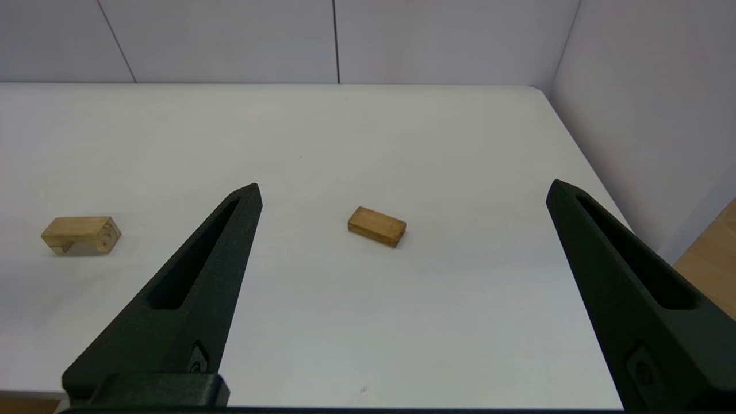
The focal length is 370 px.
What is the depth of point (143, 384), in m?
0.06
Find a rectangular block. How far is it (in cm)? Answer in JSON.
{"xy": [376, 226], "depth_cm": 43.5}
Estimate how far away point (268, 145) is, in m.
0.60
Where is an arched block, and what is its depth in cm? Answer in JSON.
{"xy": [80, 234], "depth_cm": 40.9}
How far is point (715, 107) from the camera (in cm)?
39.9
